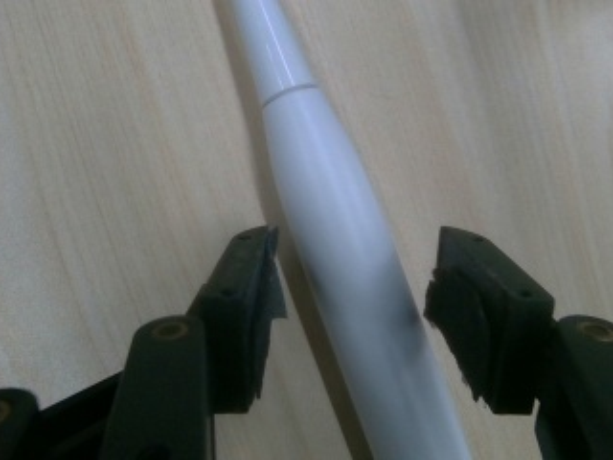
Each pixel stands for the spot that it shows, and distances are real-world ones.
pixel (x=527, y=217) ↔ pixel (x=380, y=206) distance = 52 mm
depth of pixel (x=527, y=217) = 136 mm
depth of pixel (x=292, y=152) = 93 mm
